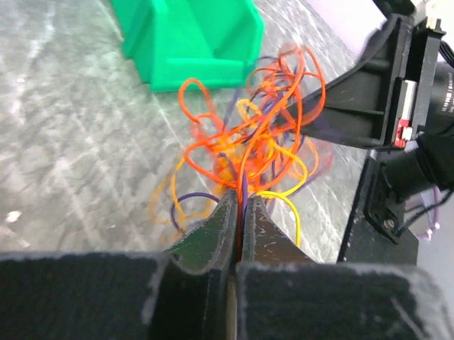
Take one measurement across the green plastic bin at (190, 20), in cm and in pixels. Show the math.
Real span ~ 13.3 cm
Edge pixels: (123, 33), (263, 33)
Span in pixels = 263 - 123 = 140 px
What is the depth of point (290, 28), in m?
0.54
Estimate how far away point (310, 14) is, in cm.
60.6
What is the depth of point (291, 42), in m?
0.52
